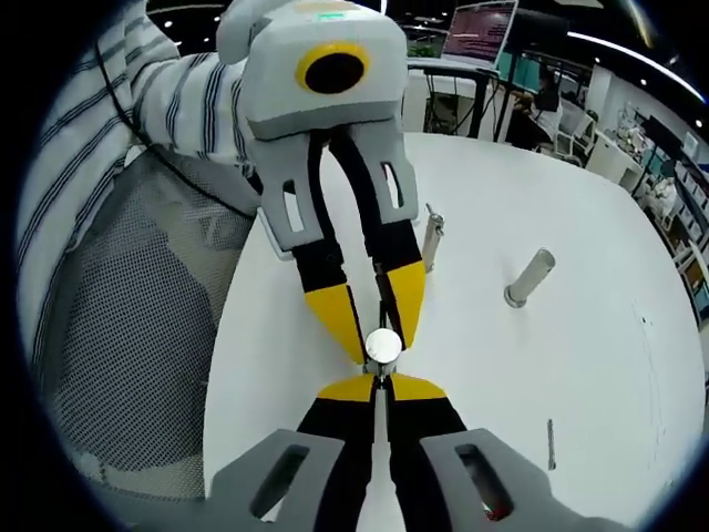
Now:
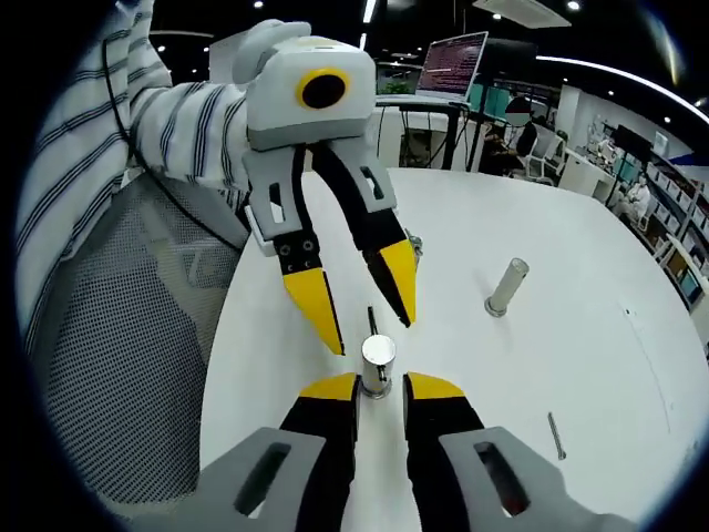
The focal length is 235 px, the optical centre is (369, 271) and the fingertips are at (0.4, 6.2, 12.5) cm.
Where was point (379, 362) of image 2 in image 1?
[382, 359]
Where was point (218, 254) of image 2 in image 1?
[232, 221]
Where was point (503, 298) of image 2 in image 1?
[524, 289]
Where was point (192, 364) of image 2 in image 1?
[204, 331]
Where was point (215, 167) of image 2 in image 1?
[227, 143]
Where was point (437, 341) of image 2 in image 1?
[451, 329]
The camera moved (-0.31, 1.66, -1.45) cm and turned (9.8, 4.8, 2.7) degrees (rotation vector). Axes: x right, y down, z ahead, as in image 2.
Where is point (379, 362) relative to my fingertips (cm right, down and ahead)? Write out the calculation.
Match in image 1: (382, 359)
Lens distortion: small
Without the rotation = (382, 359) rotated by (-9.8, -4.8, -2.7) degrees = (368, 408)
Disparity in y = 408 − 362 = 46 px
Pixels from centre = 408 − 271 = 137 px
Depth = (focal length × move down − pixels from centre × move ahead) / disparity = (235 × 1.66 − 137 × (-1.45)) / 46 = (390.1 − (-198.65)) / 46 = 588.75 / 46 = 12.8 cm
Right of the camera ≈ 0.6 cm
Down from the camera ≈ 5.2 cm
Offset = (right, down, depth) − fingertips = (0.6, 5.2, 12.8) − (0.4, 6.2, 12.5) = (0.2, -1.0, 0.3) cm
Between the fingers? yes
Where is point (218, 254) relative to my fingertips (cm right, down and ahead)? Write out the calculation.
Match in image 1: (232, 221)
Lens distortion: too large to triangulate
Depth ≈ 26.2 cm
Right of the camera ≈ -19.8 cm
Down from the camera ≈ -2.3 cm
Offset = (right, down, depth) − fingertips = (-19.8, -2.3, 26.2) − (0.4, 6.2, 12.5) = (-20.2, -8.5, 13.7) cm
Between the fingers? no
